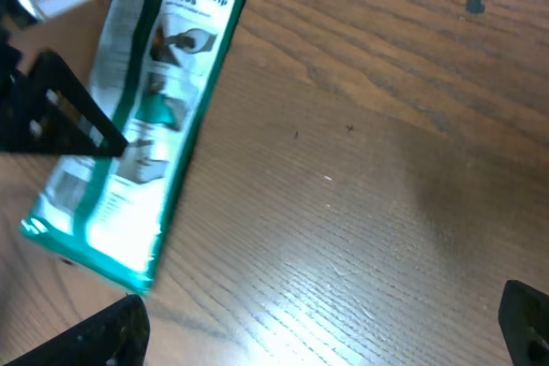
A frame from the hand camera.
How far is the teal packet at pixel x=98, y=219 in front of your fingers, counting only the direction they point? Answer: about 0.177 meters
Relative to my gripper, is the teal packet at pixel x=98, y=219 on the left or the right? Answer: left
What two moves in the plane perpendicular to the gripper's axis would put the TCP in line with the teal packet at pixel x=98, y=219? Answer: left: 0.181 meters, down: 0.068 meters
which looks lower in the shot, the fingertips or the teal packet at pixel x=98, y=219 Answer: the fingertips
